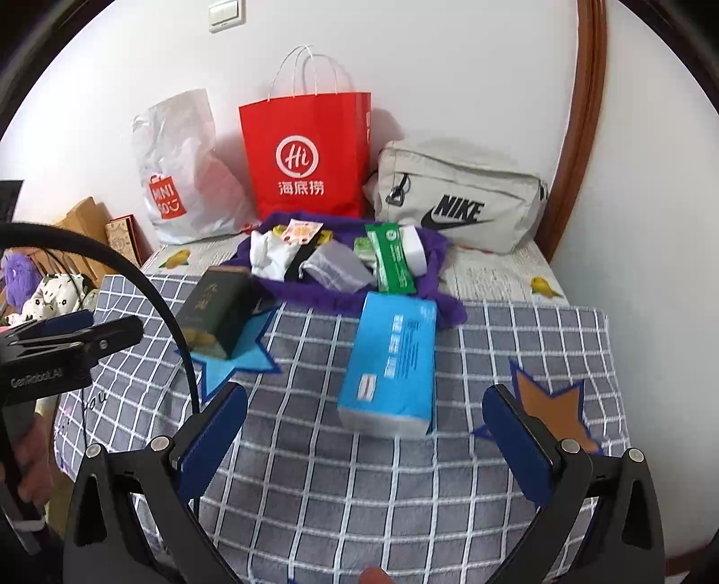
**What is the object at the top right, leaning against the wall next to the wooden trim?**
A cream Nike bag

**Which one is closer up, the spot at pixel (252, 462) or the spot at pixel (149, 199)?**
the spot at pixel (252, 462)

**How far away does the spot at pixel (347, 103) sit from the point where this was shot in centimetres?**
36.9cm

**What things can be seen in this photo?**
Bags, a purple container of small items, a blue pack, a dark box, star shapes, a checked cloth, gripper jaws

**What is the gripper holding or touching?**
Nothing

**Compare the depth of the blue tissue pack at (391, 364) and the spot at pixel (457, 103). Which is farther?**
the spot at pixel (457, 103)

**So how far away from us is the spot at pixel (268, 161) in this picture in centimetres?**
45.8cm

